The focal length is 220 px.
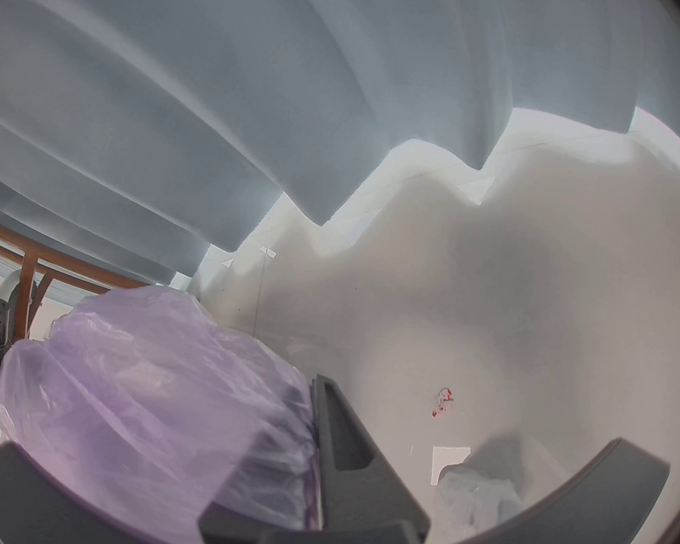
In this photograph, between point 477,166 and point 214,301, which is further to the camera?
point 214,301

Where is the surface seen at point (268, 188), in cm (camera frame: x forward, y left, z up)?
(35.2, 12.1, 14.4)

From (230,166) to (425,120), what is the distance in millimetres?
276

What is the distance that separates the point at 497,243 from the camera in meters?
0.211

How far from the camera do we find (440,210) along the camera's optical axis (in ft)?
0.860

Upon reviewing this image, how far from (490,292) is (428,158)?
20.9cm

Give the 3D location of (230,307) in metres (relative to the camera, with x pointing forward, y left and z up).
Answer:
(0.389, 0.210, -0.069)

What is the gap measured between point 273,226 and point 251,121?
0.260 meters

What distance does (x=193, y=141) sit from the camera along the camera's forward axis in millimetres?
235

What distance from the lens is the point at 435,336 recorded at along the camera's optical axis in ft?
0.701

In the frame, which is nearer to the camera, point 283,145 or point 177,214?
point 283,145

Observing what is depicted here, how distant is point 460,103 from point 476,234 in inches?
5.45

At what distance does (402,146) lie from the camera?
0.291 metres

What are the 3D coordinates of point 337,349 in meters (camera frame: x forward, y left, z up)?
(0.261, 0.002, -0.095)

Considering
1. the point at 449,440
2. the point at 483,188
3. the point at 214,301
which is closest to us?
the point at 449,440

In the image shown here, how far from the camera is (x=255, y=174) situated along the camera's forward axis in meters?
0.323

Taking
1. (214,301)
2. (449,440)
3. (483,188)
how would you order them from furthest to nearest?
(214,301), (483,188), (449,440)

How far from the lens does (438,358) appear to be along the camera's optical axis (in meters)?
0.204

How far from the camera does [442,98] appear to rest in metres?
0.177

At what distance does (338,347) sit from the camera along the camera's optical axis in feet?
0.860

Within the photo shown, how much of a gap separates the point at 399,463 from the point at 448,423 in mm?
65

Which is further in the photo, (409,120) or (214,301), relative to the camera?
(214,301)

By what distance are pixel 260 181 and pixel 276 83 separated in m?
0.193
